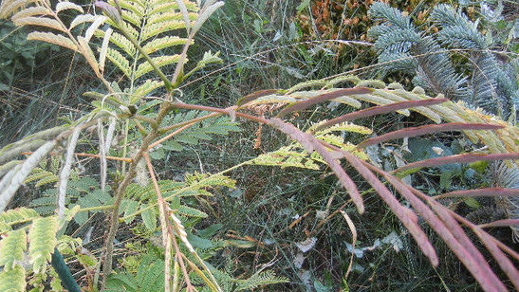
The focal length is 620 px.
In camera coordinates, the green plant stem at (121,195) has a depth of 0.606 meters.
